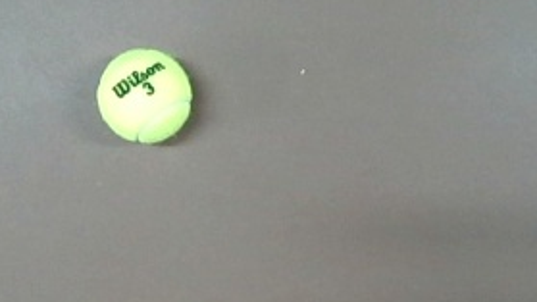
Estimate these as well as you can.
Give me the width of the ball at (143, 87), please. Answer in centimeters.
7 cm

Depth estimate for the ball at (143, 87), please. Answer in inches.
21 in

